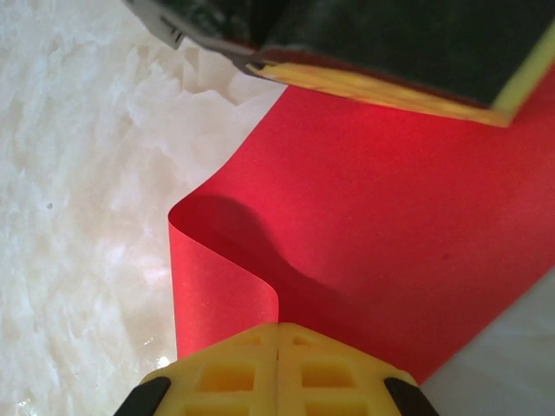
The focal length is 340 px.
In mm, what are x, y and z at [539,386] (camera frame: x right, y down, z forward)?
(59, 40, 77)

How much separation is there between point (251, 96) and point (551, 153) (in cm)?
9.5

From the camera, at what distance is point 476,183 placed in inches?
3.39

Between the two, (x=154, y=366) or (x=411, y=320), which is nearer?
(x=411, y=320)

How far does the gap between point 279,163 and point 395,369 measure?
0.073 m

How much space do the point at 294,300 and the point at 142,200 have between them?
8.6 cm

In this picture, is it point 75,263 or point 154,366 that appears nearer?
point 154,366

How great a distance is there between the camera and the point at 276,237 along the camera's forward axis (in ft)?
0.372

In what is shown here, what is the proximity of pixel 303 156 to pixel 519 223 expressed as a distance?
0.062 m

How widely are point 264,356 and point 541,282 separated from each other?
67 mm

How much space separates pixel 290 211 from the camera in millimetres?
112

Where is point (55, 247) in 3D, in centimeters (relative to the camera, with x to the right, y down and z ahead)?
(-12.0, 1.9, 18.1)

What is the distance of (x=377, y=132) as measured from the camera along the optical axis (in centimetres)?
10.1

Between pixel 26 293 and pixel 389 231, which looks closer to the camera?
pixel 389 231

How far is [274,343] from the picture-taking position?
3.02 inches

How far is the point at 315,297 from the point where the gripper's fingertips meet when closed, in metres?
0.018

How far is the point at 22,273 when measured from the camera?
0.194 meters

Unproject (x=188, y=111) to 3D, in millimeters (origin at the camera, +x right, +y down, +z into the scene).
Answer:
(-39, -43, 147)

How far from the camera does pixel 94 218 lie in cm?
16.8

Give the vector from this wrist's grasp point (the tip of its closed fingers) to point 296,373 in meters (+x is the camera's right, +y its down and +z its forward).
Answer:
(0.003, -0.004, -0.028)

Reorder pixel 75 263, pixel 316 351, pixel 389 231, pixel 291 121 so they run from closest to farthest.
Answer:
1. pixel 316 351
2. pixel 389 231
3. pixel 291 121
4. pixel 75 263

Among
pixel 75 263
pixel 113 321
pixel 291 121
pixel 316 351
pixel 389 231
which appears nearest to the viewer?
pixel 316 351

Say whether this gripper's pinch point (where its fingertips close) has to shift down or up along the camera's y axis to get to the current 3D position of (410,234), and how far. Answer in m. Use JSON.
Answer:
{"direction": "up", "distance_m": 0.029}

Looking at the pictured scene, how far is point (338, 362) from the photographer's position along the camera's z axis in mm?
70

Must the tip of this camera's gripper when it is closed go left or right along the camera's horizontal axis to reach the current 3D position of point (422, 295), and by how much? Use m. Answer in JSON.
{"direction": "right", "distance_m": 0.038}

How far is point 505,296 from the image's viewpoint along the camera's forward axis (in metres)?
0.081

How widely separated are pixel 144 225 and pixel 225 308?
0.059 meters
